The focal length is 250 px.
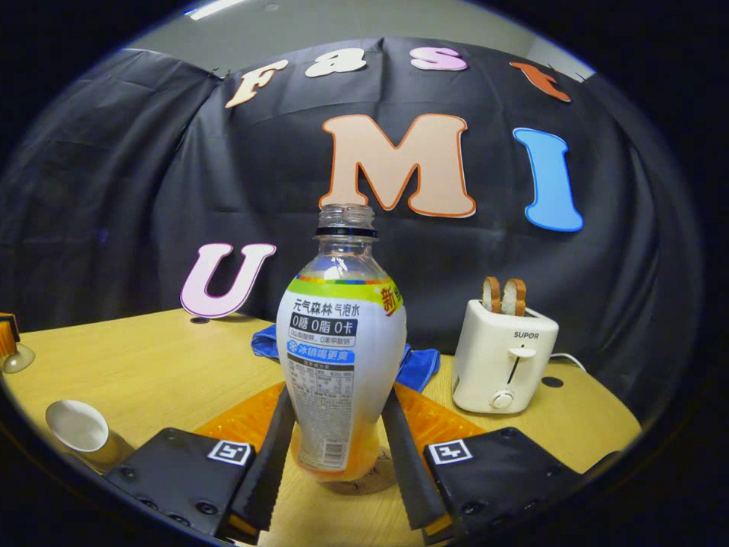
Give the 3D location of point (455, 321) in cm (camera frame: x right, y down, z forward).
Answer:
(21.5, 12.6, 53.3)

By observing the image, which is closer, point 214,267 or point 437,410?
point 437,410

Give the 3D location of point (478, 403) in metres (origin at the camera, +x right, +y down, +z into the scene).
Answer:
(0.169, 0.208, 0.275)

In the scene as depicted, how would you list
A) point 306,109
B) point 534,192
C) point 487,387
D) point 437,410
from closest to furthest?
point 437,410
point 487,387
point 534,192
point 306,109

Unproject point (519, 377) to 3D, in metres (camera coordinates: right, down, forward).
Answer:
(0.212, 0.155, 0.250)

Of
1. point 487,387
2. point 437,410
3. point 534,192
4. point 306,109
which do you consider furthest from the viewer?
point 306,109

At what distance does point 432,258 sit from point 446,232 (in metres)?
0.075

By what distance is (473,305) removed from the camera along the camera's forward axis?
0.397 metres

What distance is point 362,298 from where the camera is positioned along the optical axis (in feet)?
0.289

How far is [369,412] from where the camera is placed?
0.320 ft

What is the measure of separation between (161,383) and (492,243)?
71.4 centimetres

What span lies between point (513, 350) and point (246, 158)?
2.993 ft

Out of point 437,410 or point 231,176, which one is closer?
point 437,410

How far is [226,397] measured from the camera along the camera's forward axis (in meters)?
0.261

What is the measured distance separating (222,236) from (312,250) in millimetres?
368

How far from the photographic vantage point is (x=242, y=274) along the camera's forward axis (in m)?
0.663

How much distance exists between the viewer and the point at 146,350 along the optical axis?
1.130 ft

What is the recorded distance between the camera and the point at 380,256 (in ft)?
1.948

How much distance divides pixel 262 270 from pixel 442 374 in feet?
1.910

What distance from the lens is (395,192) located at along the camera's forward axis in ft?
1.829

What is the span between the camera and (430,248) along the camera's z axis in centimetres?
54.6

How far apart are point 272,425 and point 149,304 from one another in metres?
1.015

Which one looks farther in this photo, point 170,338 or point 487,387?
point 170,338
